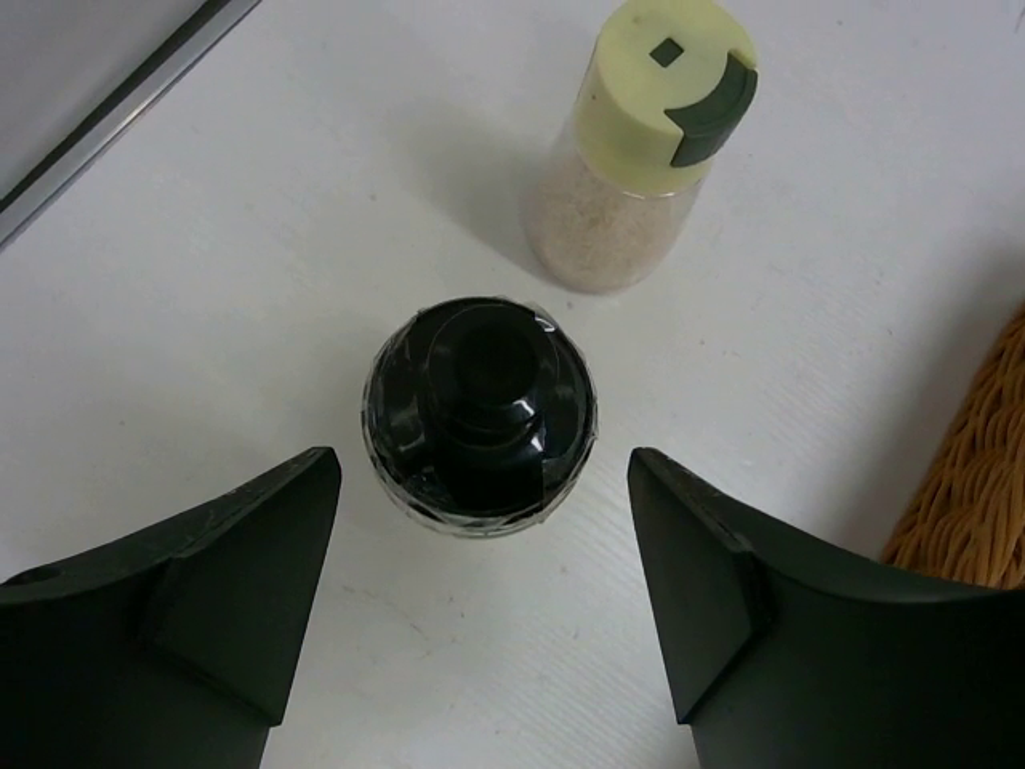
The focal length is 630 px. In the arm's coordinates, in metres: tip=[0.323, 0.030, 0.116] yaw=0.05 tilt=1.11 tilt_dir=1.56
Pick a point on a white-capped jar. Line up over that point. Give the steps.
White-capped jar: at (667, 92)
Spot straight below the gripper: (481, 462)
Offset right in the picture ≈ 0.051 m
Offset up in the picture ≈ 0.102 m
Picture right, in the arm's axes = (cos(yaw), sin(yaw)) = (cos(0.05), sin(0.05)) = (0.999, 0.050)
Picture up, in the arm's axes = (-sin(yaw), cos(yaw)) = (-0.050, 0.999)
Move = offset right * picture right + offset up * picture up = 0.051 * (0.999, 0.050) + 0.102 * (-0.050, 0.999) = (0.046, 0.104) m
New position = tip + move = (0.323, 0.030) + (0.046, 0.104) = (0.369, 0.134) m
Length of the move = sqrt(0.046^2 + 0.104^2) = 0.114 m
Lined up already (within 0.02 m)? 0.114 >= 0.02, so no
